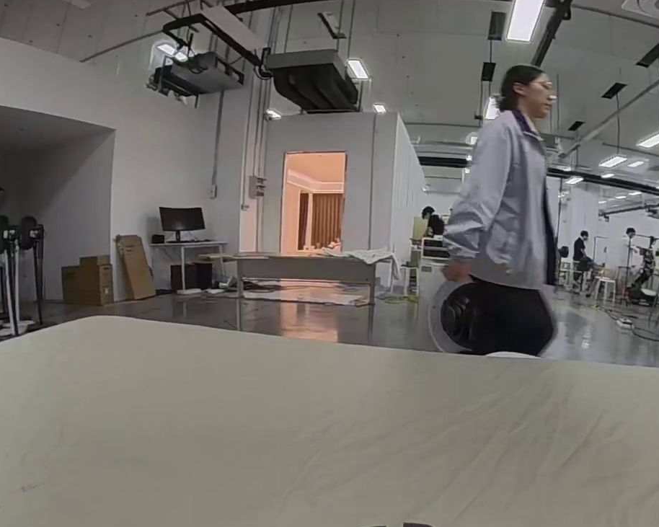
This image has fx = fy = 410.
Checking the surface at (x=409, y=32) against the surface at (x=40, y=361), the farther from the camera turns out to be the surface at (x=409, y=32).
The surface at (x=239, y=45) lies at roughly 5.21 m from the camera.
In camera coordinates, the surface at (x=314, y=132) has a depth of 7.26 m.
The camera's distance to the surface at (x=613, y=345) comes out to 3.30 m.
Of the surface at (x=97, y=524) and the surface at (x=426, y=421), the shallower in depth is the surface at (x=97, y=524).
